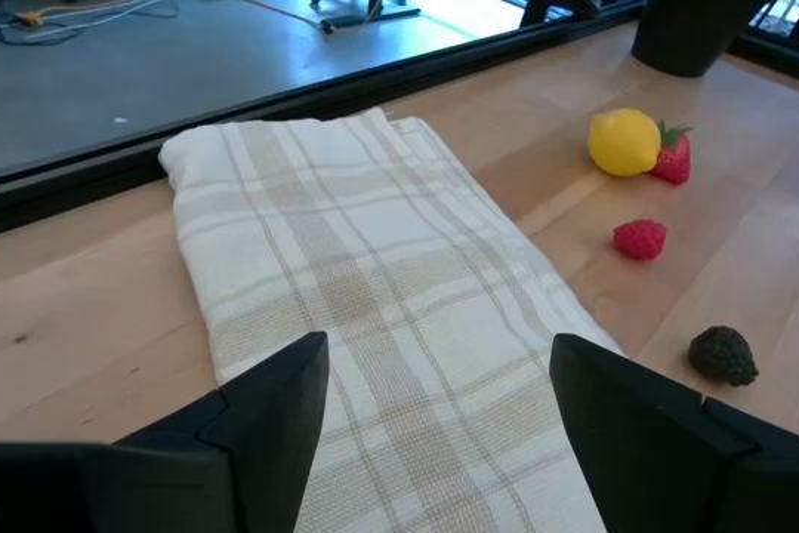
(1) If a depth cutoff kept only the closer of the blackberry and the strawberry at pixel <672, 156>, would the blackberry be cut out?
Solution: no
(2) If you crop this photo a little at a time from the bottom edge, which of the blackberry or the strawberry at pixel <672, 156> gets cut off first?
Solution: the blackberry
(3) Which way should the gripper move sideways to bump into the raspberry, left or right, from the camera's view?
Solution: right
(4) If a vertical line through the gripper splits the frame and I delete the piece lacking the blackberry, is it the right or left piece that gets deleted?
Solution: left
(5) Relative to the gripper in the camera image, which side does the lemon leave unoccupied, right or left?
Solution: left
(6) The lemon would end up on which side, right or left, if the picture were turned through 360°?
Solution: right
